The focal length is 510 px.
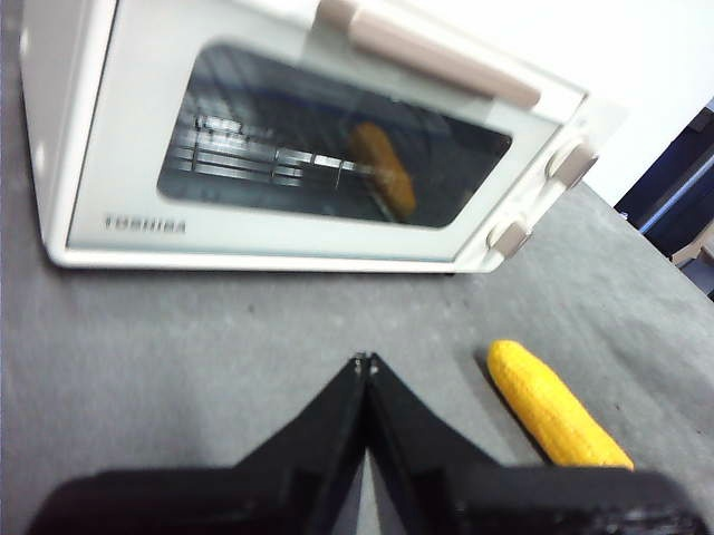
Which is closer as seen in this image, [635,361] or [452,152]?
[452,152]

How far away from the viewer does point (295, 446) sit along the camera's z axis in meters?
0.084

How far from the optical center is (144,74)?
0.208 m

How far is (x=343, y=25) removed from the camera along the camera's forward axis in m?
0.208

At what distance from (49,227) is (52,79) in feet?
0.230

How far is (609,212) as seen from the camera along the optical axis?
0.974 m

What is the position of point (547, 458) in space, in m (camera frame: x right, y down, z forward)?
(0.133, 0.140, 0.374)

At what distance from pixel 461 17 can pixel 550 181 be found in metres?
0.186

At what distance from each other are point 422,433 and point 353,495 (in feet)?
0.072

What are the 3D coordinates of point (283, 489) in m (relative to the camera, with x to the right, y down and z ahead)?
(-0.009, 0.024, 0.054)

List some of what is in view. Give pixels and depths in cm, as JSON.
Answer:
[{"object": "oven", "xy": [135, 201], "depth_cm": 25.2}, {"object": "corn", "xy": [552, 407], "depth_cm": 36.6}]

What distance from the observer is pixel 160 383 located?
0.265 metres

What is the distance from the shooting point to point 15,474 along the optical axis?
206mm

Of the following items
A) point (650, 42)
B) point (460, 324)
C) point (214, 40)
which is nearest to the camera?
point (214, 40)

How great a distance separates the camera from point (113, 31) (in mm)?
191

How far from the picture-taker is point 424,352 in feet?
1.284

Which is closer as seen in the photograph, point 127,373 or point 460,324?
point 127,373

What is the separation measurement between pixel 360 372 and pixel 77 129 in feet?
0.574
